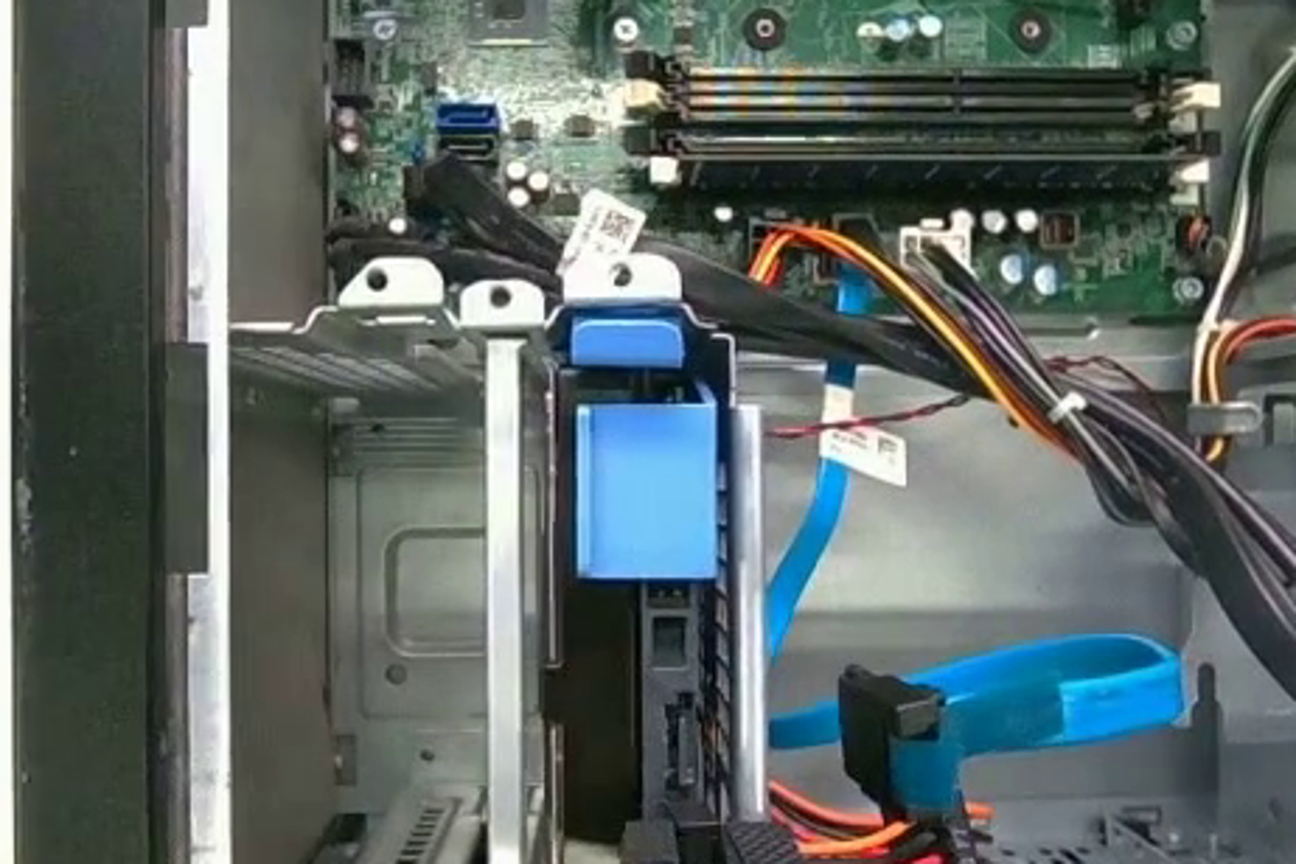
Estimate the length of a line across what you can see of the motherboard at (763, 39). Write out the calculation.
True size ≈ 24.1 cm
Opposite edges: (332, 39), (1202, 39)
Size in the image = 1202 - 332 = 870 px
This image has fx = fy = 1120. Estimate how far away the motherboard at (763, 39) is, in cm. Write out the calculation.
Depth = focal length * true size / size in the image = 1120 * 24.1 / 870 = 31.0 cm
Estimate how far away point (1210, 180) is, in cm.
31.7
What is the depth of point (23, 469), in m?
0.146
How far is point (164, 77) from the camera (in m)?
0.151
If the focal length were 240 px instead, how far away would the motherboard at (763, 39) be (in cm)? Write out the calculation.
Depth = focal length * true size / size in the image = 240 * 24.1 / 870 = 6.6 cm
